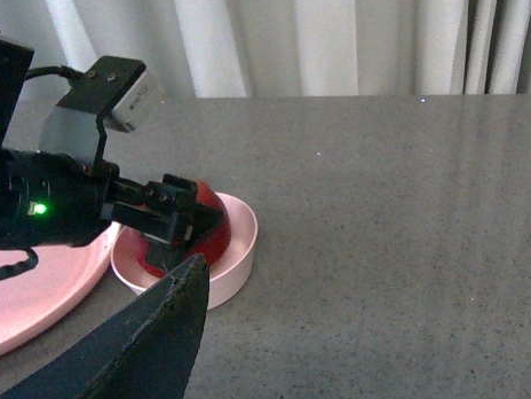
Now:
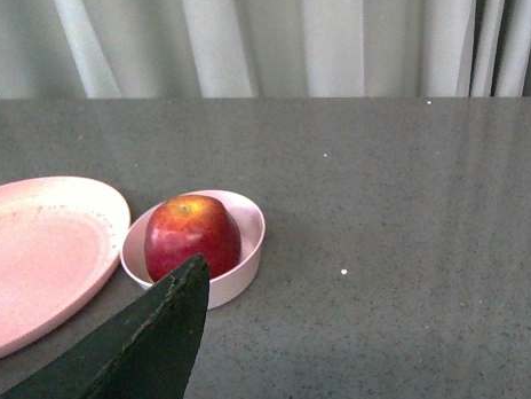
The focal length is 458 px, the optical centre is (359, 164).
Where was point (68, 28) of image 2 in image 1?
[59, 28]
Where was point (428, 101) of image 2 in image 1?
[422, 99]
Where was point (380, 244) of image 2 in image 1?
[372, 243]
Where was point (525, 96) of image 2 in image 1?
[519, 93]
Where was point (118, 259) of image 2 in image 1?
[108, 261]
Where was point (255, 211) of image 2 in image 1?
[248, 211]
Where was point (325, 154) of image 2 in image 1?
[318, 153]
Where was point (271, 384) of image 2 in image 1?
[262, 384]
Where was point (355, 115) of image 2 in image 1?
[349, 113]
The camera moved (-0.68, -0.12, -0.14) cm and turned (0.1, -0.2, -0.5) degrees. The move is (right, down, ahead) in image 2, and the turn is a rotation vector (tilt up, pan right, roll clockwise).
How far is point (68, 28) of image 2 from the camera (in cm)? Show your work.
Match in image 1: (59, 28)
Lens distortion: small
Corrected for the turn = (59, 28) rotated by (-0.1, 0.2, 0.5) degrees = (63, 27)
Shift in x = 63 − 68 = -5 px, too small to triangulate
Depth ≈ 67.2 cm
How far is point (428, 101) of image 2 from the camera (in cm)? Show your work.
Match in image 1: (422, 99)
Lens distortion: small
Corrected for the turn = (422, 99) rotated by (-0.1, 0.2, 0.5) degrees = (424, 100)
Shift in x = 424 − 428 = -4 px, too small to triangulate
Depth ≈ 72.5 cm
